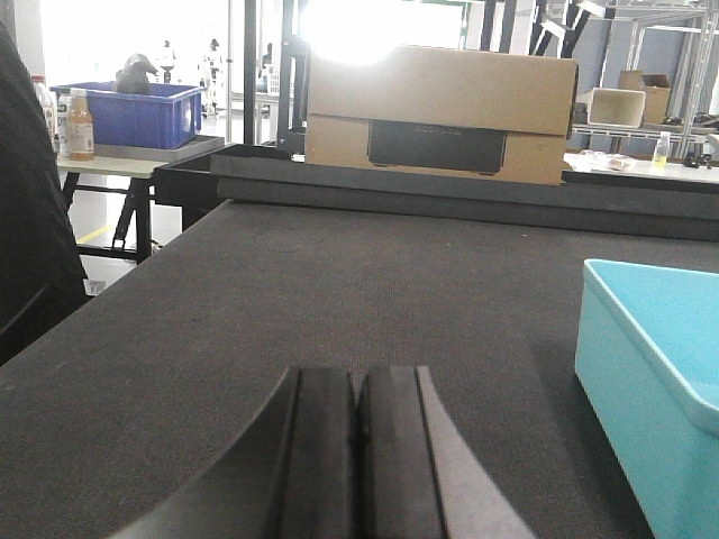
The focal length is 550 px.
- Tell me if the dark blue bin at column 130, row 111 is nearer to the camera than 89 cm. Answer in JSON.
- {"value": false}
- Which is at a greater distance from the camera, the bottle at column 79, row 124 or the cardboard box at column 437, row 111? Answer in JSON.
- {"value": "bottle"}
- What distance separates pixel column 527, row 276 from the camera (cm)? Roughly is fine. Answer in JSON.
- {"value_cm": 75}
